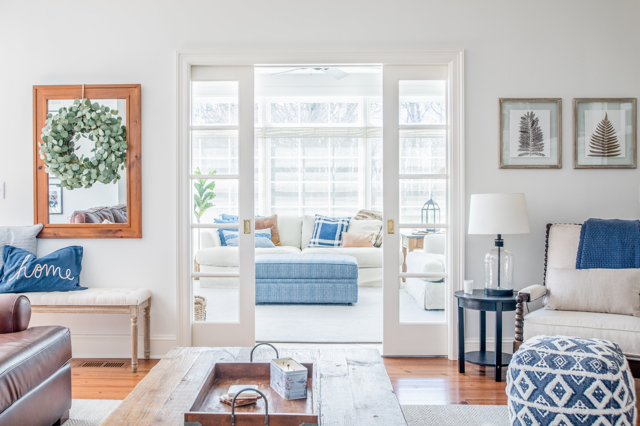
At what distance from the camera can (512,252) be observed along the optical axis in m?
2.94

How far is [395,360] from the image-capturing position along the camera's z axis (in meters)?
2.91

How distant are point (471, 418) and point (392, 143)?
181 centimetres

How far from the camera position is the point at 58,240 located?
9.82ft

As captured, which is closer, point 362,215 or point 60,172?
point 60,172

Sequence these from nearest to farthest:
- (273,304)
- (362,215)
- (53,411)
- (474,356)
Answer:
(53,411), (474,356), (273,304), (362,215)

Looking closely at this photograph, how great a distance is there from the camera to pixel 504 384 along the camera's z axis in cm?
252

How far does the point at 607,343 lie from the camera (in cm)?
184

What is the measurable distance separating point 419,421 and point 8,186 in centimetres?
319

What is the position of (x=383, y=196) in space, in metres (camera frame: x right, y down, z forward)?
(0.46, -0.12, 2.97)

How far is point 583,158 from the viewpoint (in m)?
2.91

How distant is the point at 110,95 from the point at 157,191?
2.52 ft

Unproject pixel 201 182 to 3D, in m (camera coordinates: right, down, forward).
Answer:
(-0.87, -0.23, 3.00)

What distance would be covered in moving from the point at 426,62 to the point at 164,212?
7.12 ft

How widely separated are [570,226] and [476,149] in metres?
0.80

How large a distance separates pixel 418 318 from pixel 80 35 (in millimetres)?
3197

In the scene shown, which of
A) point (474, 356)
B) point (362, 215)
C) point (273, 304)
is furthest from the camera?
point (362, 215)

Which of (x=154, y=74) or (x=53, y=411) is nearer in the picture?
(x=53, y=411)

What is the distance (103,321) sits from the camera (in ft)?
9.73

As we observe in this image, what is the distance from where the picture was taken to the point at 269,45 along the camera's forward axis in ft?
9.60

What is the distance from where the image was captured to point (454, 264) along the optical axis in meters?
2.93

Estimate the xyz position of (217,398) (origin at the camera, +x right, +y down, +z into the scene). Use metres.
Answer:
(-0.36, 0.64, 1.42)
